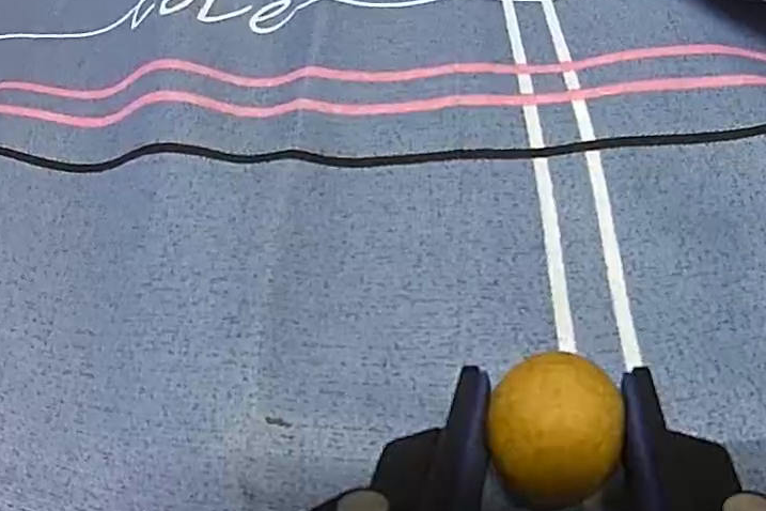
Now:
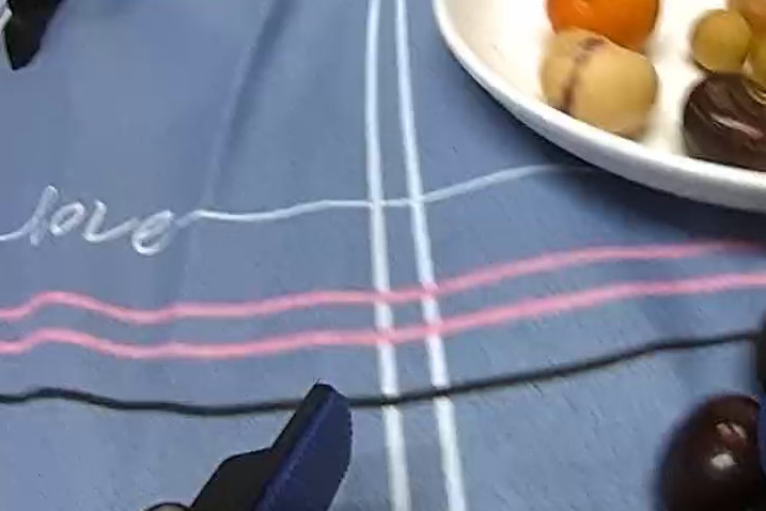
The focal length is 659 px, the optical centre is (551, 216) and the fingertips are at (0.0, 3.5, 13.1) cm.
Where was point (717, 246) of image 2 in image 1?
out of view
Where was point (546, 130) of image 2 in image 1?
out of view
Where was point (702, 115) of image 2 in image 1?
out of view
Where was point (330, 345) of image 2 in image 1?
[474, 106]
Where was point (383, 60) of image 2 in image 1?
out of view
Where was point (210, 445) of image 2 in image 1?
[347, 193]
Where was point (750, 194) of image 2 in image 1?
out of view
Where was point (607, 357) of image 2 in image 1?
[742, 130]
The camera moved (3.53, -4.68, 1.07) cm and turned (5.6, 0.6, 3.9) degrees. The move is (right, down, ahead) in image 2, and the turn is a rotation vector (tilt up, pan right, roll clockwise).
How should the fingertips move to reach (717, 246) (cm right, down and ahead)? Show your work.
Same point in image 1: out of view, so can't triangulate
Depth ~ 19.9 cm
Right of the camera = (x - centre x) * depth / focal length = (717 - 551) * 19.9 / 659 = 5.0 cm
Down from the camera = (y - centre y) * depth / focal length = (246 - 216) * 19.9 / 659 = 0.9 cm
From the fingertips = (right, down, depth) - fingertips = (5.0, 0.9, 19.9) - (0.0, 3.5, 13.1) = (5.0, -2.6, 6.8) cm
Between the fingers? no
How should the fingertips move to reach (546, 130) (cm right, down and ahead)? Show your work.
Same point in image 1: out of view, so can't triangulate
Depth ~ 19.5 cm
Right of the camera = (x - centre x) * depth / focal length = (546 - 551) * 19.5 / 659 = -0.1 cm
Down from the camera = (y - centre y) * depth / focal length = (130 - 216) * 19.5 / 659 = -2.5 cm
From the fingertips = (right, down, depth) - fingertips = (-0.1, -2.5, 19.5) - (0.0, 3.5, 13.1) = (-0.1, -6.0, 6.4) cm
Between the fingers? no
